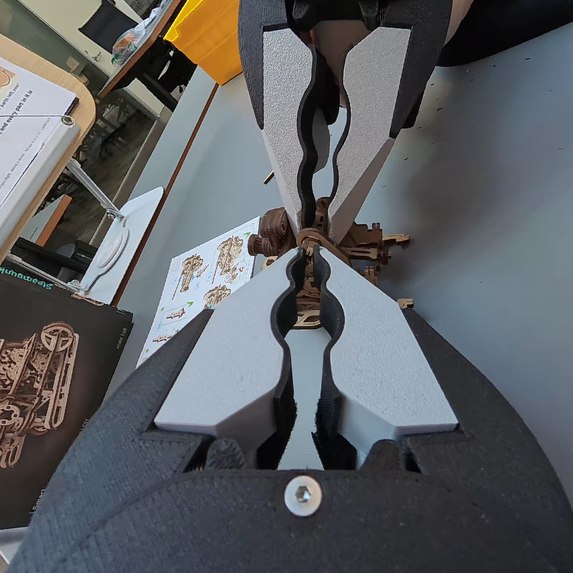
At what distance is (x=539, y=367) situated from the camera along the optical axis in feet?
0.395

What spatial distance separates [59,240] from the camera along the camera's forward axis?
1.539 metres

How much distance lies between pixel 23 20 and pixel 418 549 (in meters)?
5.529

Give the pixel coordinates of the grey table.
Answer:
[547, 227]

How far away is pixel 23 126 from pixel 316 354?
443 millimetres

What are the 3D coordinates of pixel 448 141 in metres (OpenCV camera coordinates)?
(0.108, -0.096, 0.195)

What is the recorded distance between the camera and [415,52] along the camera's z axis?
120 millimetres

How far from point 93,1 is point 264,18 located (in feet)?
18.785

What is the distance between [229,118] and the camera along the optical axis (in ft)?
1.533

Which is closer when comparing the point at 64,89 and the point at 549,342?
the point at 549,342

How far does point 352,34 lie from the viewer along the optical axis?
0.484 ft

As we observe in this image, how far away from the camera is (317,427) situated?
0.173 metres

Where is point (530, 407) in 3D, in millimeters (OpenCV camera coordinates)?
(97, 47, 118)

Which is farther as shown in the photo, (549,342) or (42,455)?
(42,455)

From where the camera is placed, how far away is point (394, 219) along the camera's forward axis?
0.198 m

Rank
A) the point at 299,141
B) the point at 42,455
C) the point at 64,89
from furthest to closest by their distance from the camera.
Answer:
1. the point at 64,89
2. the point at 42,455
3. the point at 299,141

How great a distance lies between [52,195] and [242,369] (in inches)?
241.08

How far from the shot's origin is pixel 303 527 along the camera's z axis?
4.8cm
